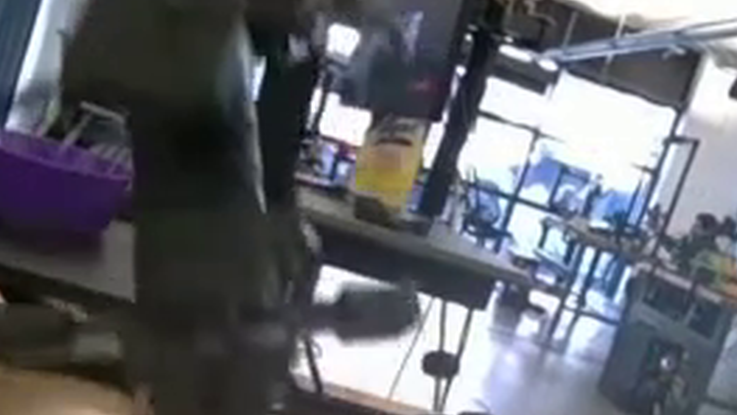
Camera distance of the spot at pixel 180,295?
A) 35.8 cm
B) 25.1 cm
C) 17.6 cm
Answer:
A
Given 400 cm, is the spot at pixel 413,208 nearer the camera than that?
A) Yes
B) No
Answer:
A
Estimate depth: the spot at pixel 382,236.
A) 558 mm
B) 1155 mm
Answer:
B
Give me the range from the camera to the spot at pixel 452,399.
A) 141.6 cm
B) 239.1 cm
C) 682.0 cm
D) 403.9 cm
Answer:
A
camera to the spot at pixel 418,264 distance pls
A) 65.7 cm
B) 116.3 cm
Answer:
B
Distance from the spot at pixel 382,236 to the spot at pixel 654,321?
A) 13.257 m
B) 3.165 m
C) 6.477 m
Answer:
B
